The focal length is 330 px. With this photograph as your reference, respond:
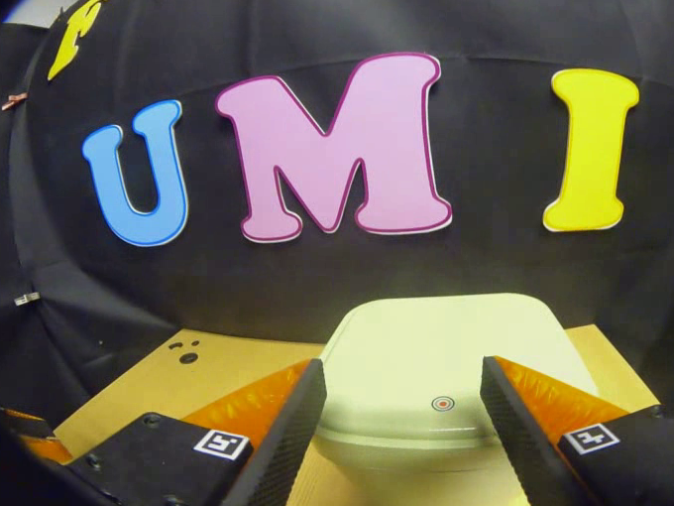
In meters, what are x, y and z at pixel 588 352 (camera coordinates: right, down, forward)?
(0.484, 0.243, 0.463)

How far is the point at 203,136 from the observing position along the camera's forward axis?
47.2 centimetres

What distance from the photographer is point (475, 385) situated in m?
0.18

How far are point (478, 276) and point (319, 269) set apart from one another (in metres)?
0.28

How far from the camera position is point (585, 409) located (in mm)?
75

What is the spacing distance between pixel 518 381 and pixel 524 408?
0.02 m

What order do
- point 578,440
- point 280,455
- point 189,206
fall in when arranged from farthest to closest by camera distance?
point 189,206, point 280,455, point 578,440

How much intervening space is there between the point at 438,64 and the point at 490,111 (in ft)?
0.34

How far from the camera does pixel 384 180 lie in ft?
1.47

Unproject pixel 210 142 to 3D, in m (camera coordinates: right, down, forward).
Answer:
(-0.218, -0.200, 0.475)

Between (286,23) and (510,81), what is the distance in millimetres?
347

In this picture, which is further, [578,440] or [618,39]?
[618,39]

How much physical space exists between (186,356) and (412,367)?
732 mm

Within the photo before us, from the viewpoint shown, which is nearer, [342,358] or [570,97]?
[342,358]

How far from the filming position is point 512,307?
264 mm

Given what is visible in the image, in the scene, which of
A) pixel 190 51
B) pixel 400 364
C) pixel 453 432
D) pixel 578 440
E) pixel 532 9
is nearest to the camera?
pixel 578 440

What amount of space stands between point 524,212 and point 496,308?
0.24m

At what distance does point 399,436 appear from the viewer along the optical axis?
15.3cm

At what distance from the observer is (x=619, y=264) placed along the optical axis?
423mm

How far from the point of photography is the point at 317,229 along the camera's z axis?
0.52m

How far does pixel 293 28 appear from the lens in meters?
0.36

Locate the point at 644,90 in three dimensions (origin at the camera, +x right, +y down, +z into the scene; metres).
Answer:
(0.463, -0.285, 0.251)

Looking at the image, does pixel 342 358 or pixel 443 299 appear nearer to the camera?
pixel 342 358
